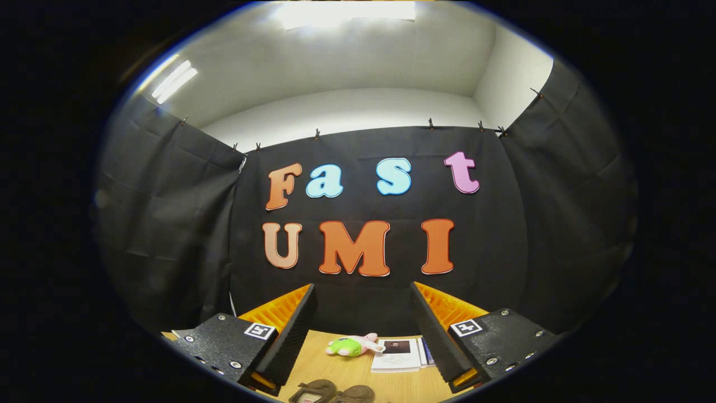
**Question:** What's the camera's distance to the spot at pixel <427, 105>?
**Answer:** 81.5 in

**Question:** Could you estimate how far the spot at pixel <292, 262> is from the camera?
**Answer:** 38.1 in

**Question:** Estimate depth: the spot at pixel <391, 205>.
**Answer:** 38.2 in

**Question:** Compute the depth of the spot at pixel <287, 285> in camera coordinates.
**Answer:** 36.4 in

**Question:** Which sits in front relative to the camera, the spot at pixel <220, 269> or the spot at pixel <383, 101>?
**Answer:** the spot at pixel <220, 269>

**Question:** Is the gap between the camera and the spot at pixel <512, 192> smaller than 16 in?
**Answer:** no

